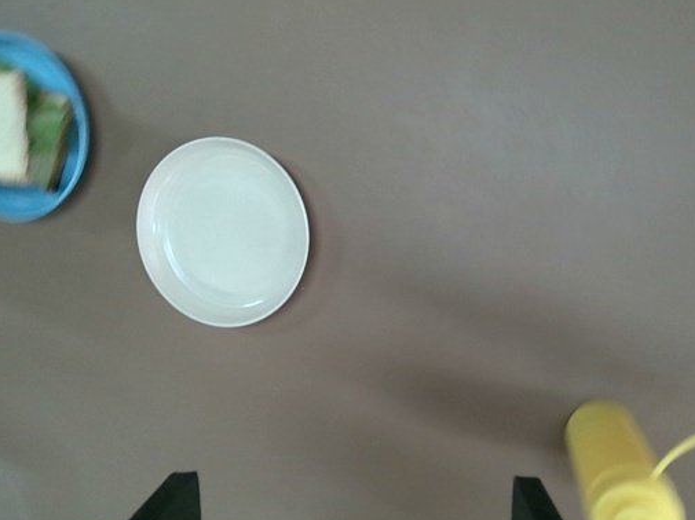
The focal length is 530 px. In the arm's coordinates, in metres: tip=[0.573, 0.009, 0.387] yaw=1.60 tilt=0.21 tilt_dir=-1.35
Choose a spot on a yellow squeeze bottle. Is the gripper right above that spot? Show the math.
Yellow squeeze bottle: pixel (635, 512)
Spot straight below the gripper: (458, 295)
Gap right in the image ≈ 0.119 m
Gap up in the image ≈ -0.085 m
Image right, in the arm's axes = (cos(yaw), sin(yaw)) = (cos(1.60), sin(1.60)) = (-0.029, 1.000)
Image up, in the arm's axes = (-sin(yaw), cos(yaw)) = (-1.000, -0.029)
Move = gap right × image right + gap up × image up = 0.119 × (-0.029, 1.000) + (-0.085) × (-1.000, -0.029) = (0.082, 0.121) m
Goal = tip + move = (0.573, 0.009) + (0.082, 0.121) = (0.655, 0.130) m
Length of the move = √(0.082² + 0.121²) = 0.146 m
Lined up (within 0.02 m)? 0.146 ≥ 0.02, so no
